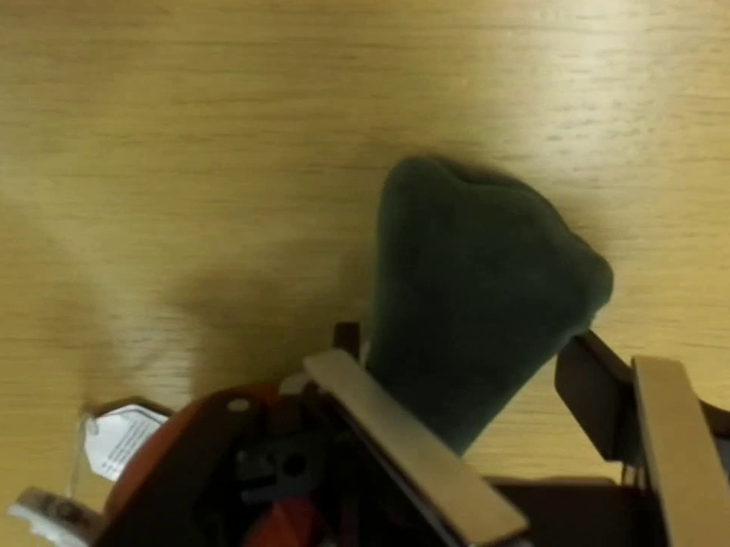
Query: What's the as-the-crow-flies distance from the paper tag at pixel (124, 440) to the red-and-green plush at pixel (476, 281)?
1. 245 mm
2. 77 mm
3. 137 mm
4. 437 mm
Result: 3.
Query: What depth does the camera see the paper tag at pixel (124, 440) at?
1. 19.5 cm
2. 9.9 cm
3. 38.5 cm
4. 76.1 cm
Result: 1.
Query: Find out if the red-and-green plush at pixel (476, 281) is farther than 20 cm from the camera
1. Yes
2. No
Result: 2.
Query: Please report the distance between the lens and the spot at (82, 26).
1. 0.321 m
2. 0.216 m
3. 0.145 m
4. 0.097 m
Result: 3.
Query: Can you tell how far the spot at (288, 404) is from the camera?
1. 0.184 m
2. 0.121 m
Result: 2.
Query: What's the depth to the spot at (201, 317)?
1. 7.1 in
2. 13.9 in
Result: 1.
